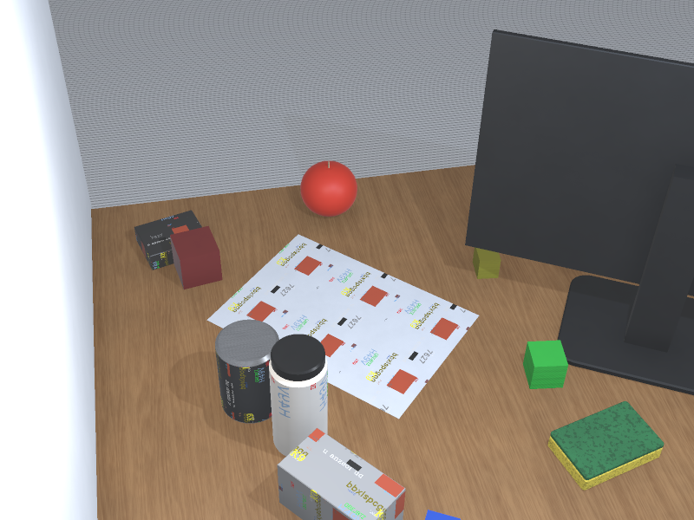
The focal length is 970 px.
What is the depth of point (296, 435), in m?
1.095
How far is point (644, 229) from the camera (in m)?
1.170
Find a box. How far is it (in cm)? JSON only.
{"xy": [160, 237], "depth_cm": 137.6}
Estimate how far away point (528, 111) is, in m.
1.116
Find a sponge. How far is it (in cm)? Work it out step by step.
Location: (605, 445)
Endpoints: (562, 463), (647, 425)
Apparent size = √((647 - 562)² + (463 - 425)²) = 93 px
True size ≈ 11.4 cm
Depth = focal length × true size / apparent size = 970 × 11.4 / 93 = 118.9 cm
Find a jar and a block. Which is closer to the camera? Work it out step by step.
Jar: pixel (297, 390), depth ≈ 104.2 cm
Block: pixel (545, 364), depth ≈ 119.0 cm
Compare the depths: 104.2 < 119.0
Closer to the camera: jar
